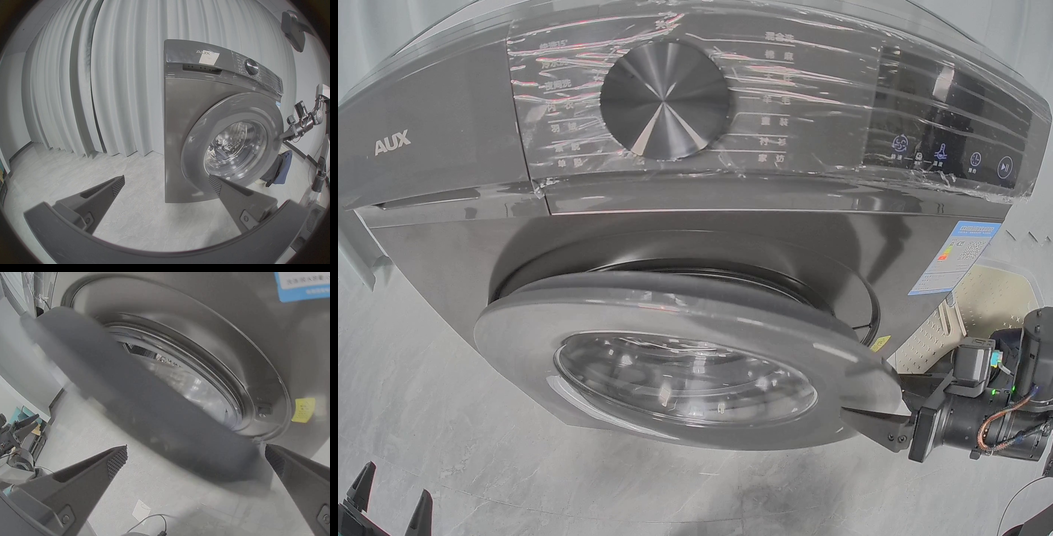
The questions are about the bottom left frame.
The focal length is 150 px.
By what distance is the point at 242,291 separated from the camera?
5.3cm

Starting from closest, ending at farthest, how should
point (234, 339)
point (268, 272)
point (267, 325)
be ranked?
point (268, 272) < point (267, 325) < point (234, 339)

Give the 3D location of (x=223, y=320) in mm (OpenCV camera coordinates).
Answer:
(36, -52, 78)

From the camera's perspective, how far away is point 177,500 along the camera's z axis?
2.018 ft

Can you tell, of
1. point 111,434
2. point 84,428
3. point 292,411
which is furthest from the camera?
point 84,428

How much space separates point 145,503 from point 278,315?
2.812 ft

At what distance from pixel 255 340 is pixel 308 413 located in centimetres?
10.3

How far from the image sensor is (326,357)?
0.054 meters

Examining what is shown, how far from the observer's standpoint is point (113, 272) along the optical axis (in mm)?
79

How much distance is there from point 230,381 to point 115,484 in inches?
38.40

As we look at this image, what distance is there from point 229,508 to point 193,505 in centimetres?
14.6

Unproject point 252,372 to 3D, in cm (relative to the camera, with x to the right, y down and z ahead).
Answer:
(7.1, -2.4, 10.6)

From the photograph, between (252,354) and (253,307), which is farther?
(252,354)

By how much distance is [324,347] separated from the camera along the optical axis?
0.162ft

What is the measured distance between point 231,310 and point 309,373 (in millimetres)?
73

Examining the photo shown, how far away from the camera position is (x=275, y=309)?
2.02 inches

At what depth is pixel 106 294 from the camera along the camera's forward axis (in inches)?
4.37

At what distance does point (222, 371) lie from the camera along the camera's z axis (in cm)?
13.4

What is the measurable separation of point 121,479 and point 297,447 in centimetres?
92.4

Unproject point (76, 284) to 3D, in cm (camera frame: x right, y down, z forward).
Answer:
(-9.6, -11.1, 10.9)

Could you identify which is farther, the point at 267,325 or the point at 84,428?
the point at 84,428

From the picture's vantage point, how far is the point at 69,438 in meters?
1.631

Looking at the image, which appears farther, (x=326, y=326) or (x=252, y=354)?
(x=252, y=354)
